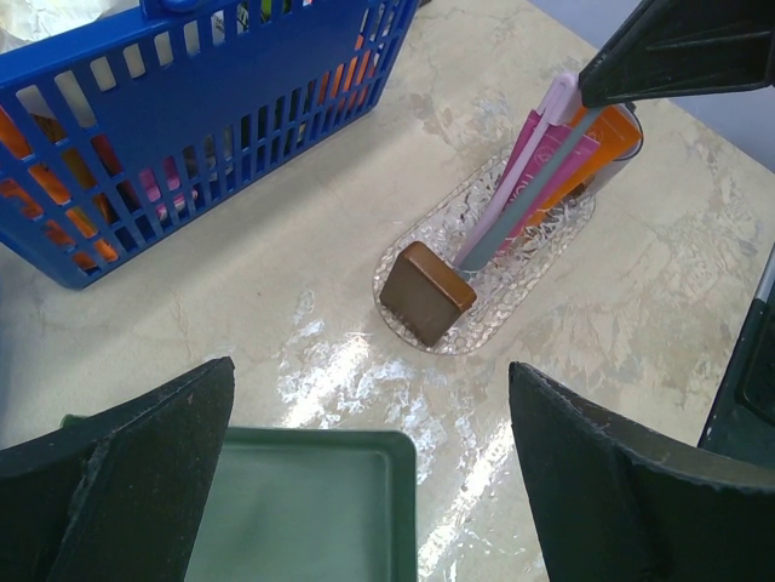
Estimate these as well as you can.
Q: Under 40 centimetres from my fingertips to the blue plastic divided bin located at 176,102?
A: yes
